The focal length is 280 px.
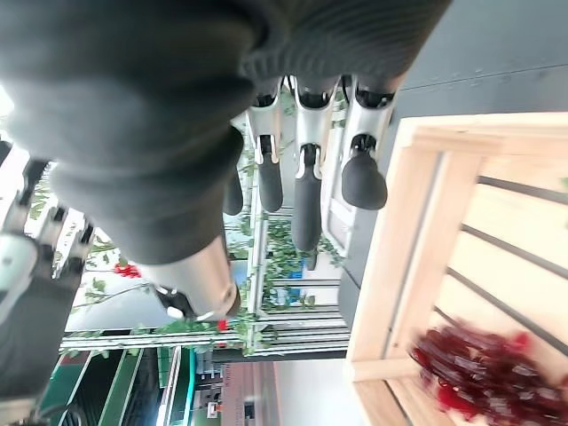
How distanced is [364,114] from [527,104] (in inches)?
13.63

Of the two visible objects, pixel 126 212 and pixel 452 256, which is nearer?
pixel 126 212

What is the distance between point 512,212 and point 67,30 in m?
0.435

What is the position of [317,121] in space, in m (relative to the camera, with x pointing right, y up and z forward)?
(0.025, 0.056, 0.148)

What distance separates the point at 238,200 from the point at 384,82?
94mm

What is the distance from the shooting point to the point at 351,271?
88.1 cm

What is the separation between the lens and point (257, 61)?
0.065m

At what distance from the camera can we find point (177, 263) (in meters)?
0.079

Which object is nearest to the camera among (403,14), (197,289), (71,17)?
(71,17)

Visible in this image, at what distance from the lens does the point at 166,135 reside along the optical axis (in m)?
0.051

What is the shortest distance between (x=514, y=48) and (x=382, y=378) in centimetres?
50.5

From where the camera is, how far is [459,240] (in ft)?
1.346

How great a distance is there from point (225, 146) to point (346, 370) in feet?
1.622

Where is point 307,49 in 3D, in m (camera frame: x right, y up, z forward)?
(0.009, 0.042, 0.067)

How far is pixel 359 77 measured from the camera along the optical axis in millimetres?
107

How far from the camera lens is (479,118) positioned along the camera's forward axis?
0.232m

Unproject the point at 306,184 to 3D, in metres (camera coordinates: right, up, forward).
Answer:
(0.021, 0.025, 0.162)

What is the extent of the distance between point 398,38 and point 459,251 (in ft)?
1.405

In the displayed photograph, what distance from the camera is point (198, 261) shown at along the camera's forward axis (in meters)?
0.082

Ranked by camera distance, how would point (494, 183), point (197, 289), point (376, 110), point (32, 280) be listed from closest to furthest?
point (197, 289) → point (376, 110) → point (32, 280) → point (494, 183)

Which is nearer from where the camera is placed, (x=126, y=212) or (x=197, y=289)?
(x=126, y=212)

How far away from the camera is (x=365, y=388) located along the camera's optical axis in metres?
0.444

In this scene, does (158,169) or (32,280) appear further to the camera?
(32,280)
